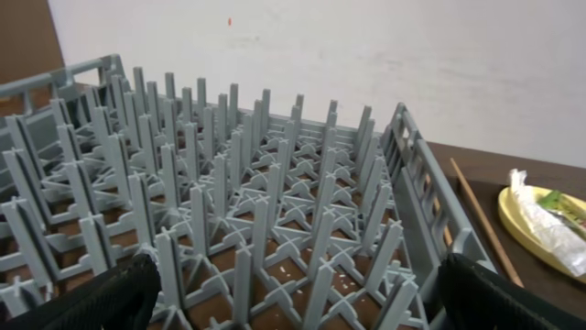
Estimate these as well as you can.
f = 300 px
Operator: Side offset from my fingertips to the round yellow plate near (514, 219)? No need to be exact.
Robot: Probably 11 in to the right.
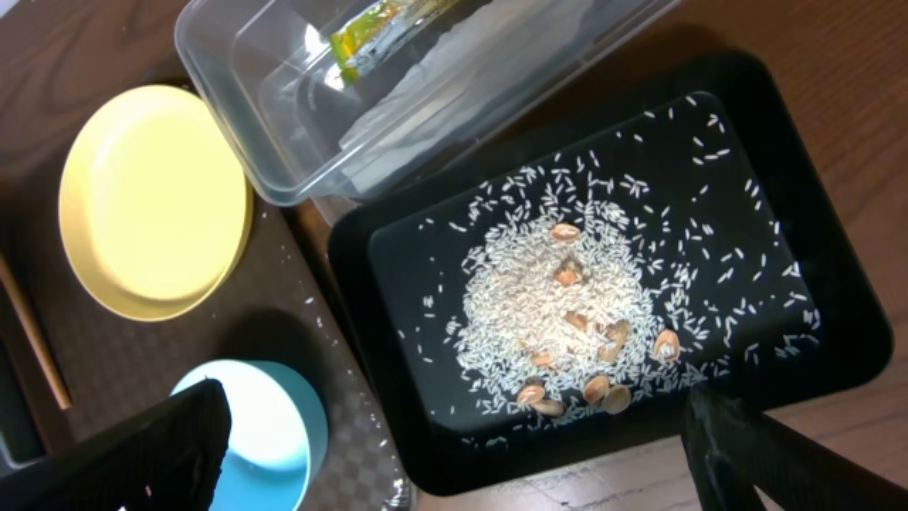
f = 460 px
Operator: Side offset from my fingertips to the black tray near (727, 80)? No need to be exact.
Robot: Probably 6 in to the right.
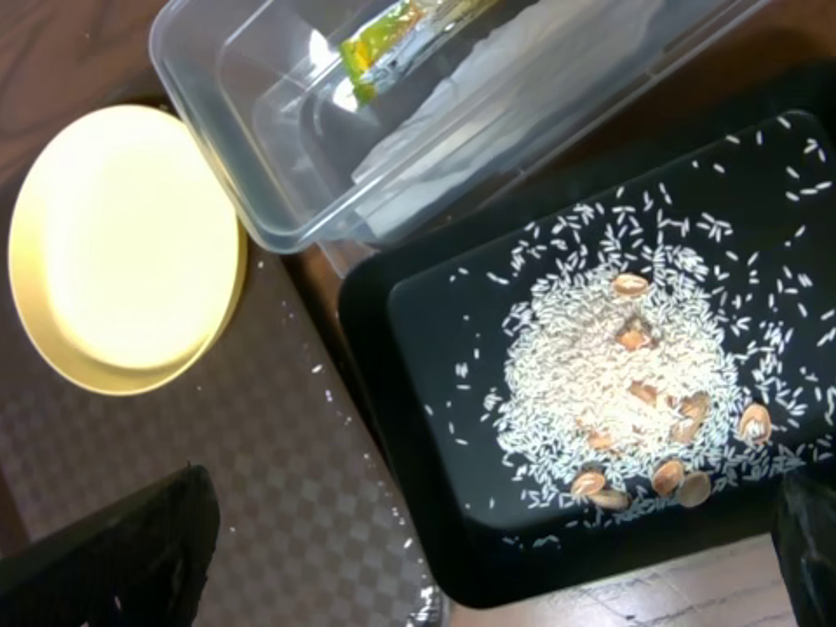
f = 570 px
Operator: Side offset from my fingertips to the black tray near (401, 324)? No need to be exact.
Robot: Probably 2 in to the left.
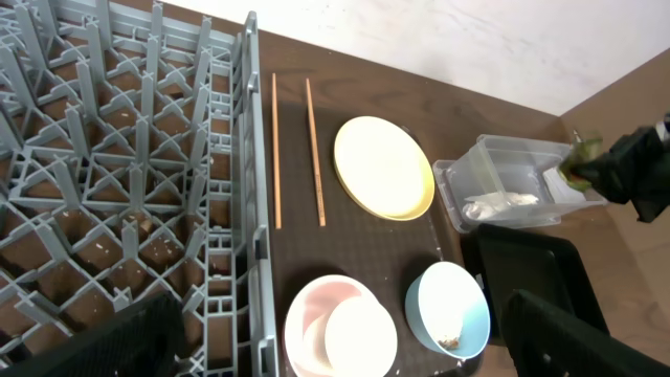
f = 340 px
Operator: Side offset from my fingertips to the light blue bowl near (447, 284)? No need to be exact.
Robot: Probably 6 in to the right.
